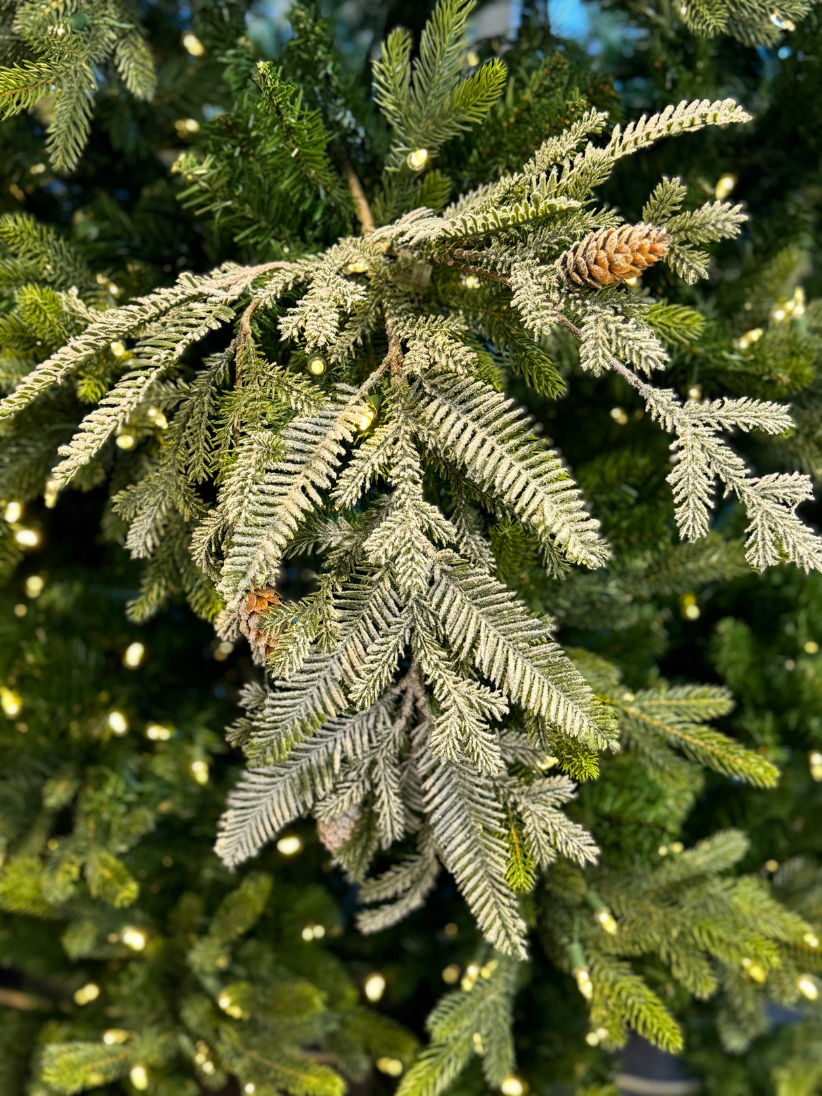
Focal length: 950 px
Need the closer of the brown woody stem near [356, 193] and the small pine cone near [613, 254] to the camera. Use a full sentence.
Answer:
The brown woody stem near [356, 193] and the small pine cone near [613, 254] differ in depth, and the closer of them is the small pine cone.
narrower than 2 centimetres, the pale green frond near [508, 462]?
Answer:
No
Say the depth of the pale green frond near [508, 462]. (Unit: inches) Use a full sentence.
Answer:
Measured from the camera, the pale green frond near [508, 462] is 15.7 inches away.
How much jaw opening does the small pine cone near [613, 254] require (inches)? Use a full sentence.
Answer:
For the small pine cone near [613, 254], the width is 0.9 inches.
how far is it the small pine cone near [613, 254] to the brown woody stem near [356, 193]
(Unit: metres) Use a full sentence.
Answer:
The brown woody stem near [356, 193] lies at a distance from the small pine cone near [613, 254] of about 0.196 metres.
